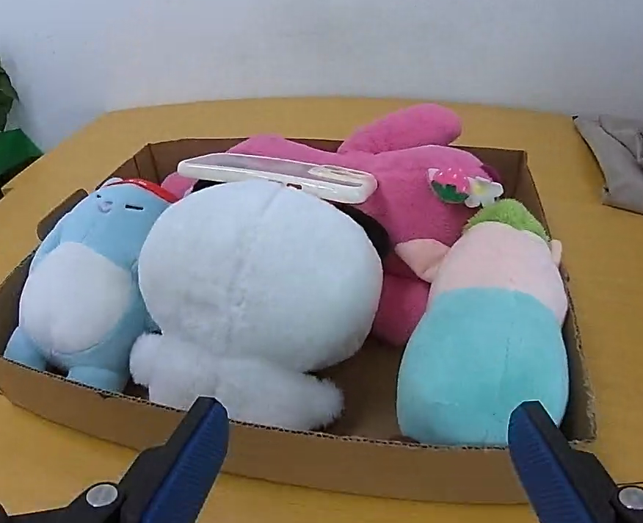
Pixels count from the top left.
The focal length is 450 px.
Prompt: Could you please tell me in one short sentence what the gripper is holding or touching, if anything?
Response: The gripper does not appear to be holding anything.

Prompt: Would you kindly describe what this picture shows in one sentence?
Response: Several colourful plush toys lie in a shallow cardboard box on a yellowish table, with a phone or phone case resting on top of them and two gripper fingers in the foreground.

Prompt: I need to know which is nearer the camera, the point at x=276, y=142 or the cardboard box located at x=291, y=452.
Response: The cardboard box located at x=291, y=452.

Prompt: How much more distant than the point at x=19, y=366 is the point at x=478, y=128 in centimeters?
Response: 48.5 cm.

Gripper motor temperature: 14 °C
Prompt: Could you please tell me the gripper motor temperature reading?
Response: 14 °C

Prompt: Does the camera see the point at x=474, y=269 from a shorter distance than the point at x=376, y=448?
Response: Nope.

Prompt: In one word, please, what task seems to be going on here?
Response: Picking

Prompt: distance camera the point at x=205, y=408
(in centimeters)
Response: 10.5 cm.

